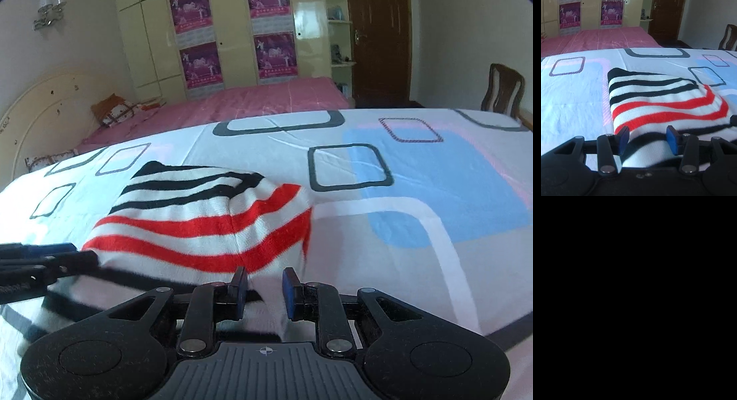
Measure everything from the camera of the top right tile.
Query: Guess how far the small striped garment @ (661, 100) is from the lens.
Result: 23.3 cm
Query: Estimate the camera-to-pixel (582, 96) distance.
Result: 27.9 cm
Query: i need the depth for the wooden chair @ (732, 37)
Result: 175.8 cm
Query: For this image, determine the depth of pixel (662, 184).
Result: 5.0 cm
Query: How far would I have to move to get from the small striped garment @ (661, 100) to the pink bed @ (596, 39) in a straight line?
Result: 134.1 cm
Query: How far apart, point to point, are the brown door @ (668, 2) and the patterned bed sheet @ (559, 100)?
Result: 331.2 cm
